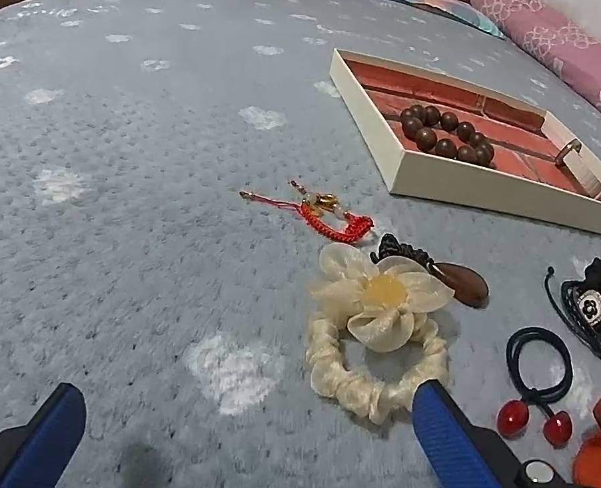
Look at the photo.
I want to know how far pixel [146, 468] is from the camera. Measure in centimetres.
11.7 cm
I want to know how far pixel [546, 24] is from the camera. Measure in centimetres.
123.2 cm
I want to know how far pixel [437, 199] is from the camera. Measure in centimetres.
28.8 cm
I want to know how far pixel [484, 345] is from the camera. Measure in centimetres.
19.8 cm
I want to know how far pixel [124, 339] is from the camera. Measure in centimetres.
15.4 cm
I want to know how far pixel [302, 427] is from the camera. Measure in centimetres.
14.7 cm
